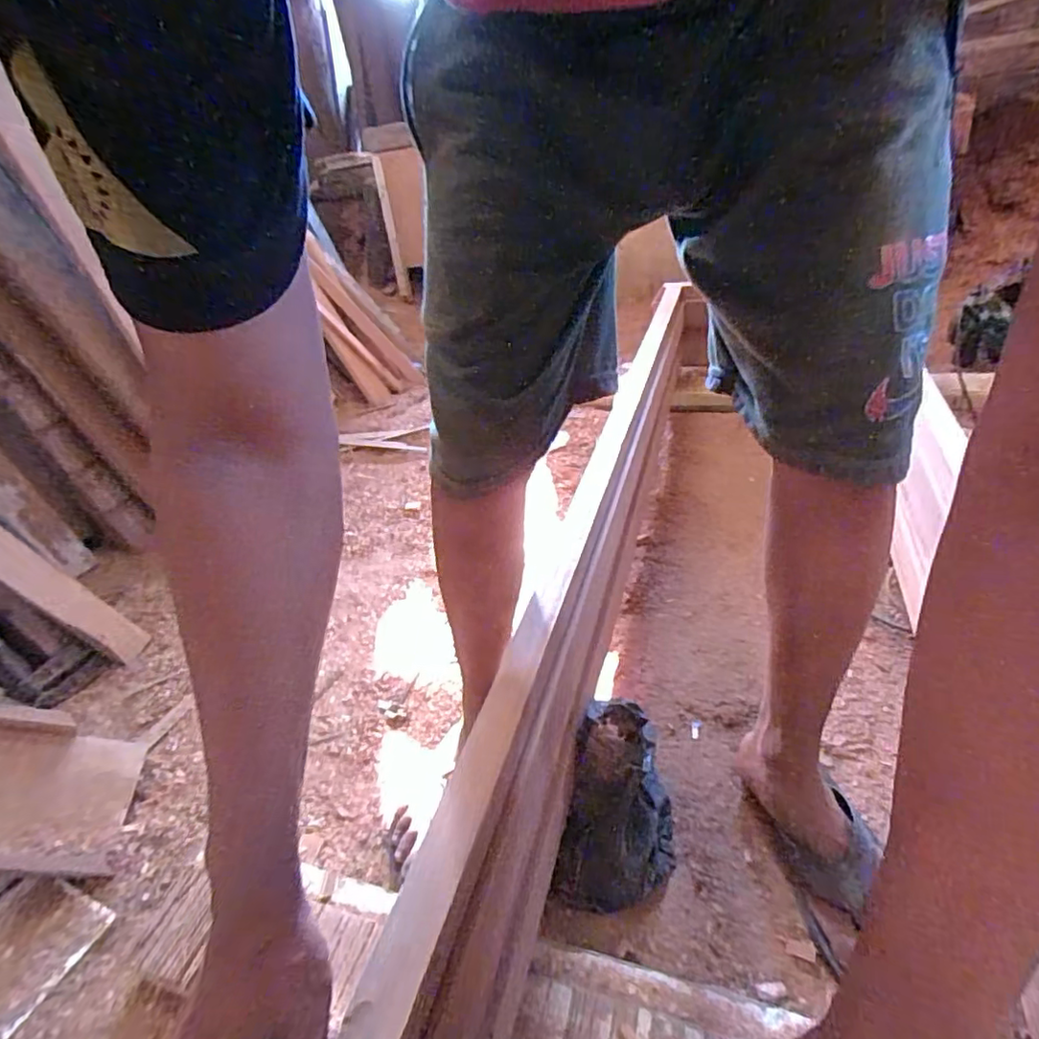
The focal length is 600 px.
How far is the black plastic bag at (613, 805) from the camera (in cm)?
63.9
